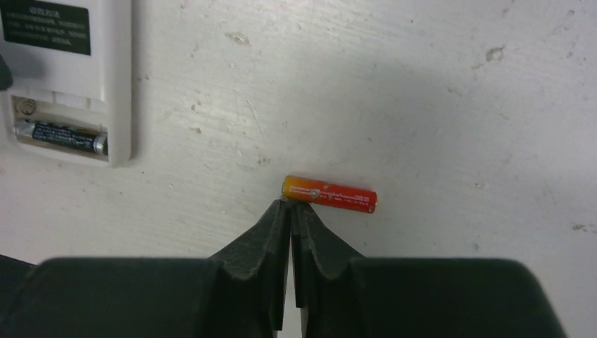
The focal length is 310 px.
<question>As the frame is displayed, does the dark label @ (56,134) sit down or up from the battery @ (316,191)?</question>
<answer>Up</answer>
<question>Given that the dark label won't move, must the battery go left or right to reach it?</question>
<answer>Left</answer>
